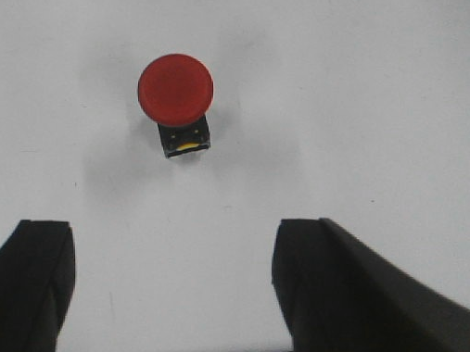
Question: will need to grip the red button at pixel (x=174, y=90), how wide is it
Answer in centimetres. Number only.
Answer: 3.7

